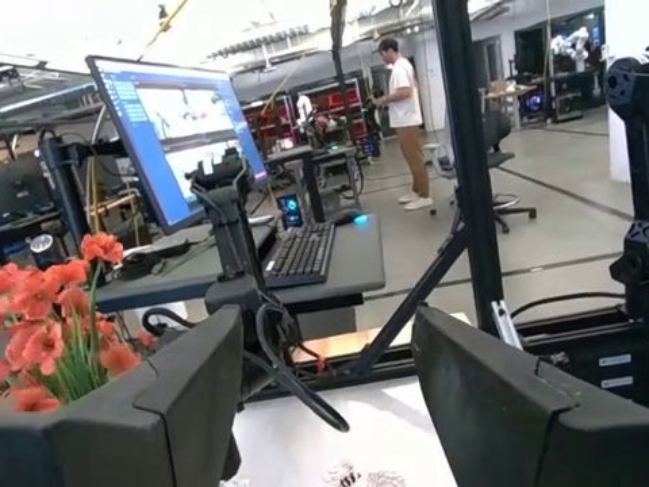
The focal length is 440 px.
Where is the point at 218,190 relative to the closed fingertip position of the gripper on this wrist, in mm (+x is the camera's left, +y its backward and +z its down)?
(148, -485, -94)

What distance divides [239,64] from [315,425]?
5564 mm

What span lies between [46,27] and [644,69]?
485.7 cm

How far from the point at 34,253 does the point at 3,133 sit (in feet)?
11.827

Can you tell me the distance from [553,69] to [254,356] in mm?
6302

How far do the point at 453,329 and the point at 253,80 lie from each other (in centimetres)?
591.6

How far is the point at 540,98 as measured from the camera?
5710mm

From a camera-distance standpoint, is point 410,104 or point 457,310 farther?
point 410,104

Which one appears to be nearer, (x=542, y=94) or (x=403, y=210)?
(x=403, y=210)

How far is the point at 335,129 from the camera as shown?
17.926 feet

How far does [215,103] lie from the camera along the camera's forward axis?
4.574ft

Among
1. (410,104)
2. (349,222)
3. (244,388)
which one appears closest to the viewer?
(244,388)

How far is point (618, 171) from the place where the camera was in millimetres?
4304

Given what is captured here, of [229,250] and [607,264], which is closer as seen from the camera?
[229,250]

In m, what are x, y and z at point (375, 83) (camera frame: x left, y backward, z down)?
(-0.610, -5.461, -1.968)

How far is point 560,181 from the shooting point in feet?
15.344

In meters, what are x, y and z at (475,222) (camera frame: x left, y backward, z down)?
(-0.220, -0.663, -0.031)

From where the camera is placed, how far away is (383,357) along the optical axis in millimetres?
768

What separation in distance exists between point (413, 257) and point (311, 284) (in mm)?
2527

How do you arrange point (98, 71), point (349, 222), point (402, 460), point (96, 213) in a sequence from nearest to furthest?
point (402, 460), point (98, 71), point (96, 213), point (349, 222)

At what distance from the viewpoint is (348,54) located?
5.401m

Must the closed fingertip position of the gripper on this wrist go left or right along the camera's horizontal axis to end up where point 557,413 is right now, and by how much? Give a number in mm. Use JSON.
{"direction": "right", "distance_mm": 30}

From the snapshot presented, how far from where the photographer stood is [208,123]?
130.2 cm

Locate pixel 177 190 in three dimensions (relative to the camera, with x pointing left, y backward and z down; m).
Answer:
(0.362, -1.054, -0.131)

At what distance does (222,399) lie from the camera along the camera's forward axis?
0.086 meters

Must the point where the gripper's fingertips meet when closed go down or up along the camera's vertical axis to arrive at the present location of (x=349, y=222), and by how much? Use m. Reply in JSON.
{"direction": "up", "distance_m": 0.091}

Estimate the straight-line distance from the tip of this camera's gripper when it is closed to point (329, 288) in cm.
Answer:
90.3
